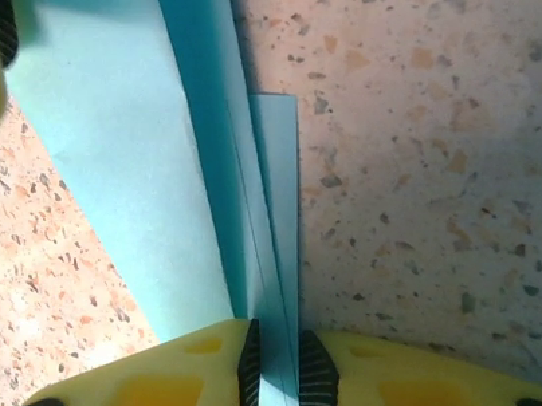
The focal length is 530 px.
**Question:** what's the side-to-side gap from the fingers to the light-blue paper near (117, 91)
Use metres.
**Answer:** 0.029 left

**Question:** How much distance separates the camera from the light-blue paper near (117, 91)? Use metres.
**Answer:** 0.090

